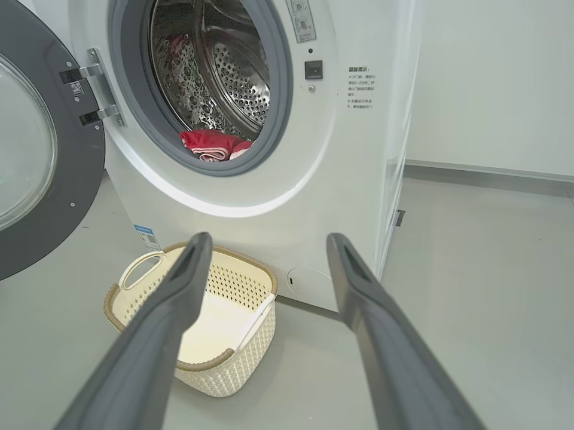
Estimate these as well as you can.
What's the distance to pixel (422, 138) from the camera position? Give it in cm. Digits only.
96.6

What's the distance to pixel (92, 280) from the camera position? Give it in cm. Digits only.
77.2

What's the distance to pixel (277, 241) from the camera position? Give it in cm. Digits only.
55.7

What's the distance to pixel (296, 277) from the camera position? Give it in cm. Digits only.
59.7

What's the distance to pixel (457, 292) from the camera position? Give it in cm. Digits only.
67.1

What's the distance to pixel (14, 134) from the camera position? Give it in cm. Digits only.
41.2

